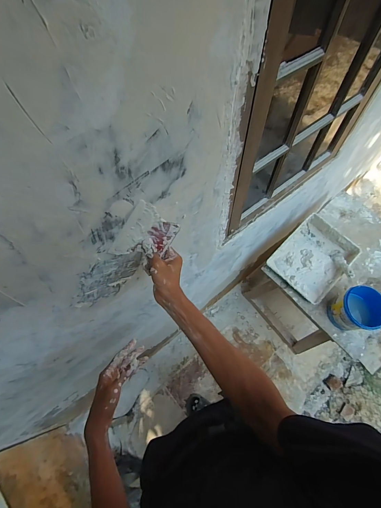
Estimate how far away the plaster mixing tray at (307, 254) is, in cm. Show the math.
Edges: (341, 233), (291, 287)
Actual size ≈ 33.5 cm
Apparent size = √((341 − 291)² + (287 − 233)²) = 74 px
Focal length ≈ 250 px
Distance = focal length × actual size ÷ apparent size = 250 × 33.5 ÷ 74 = 113.2 cm
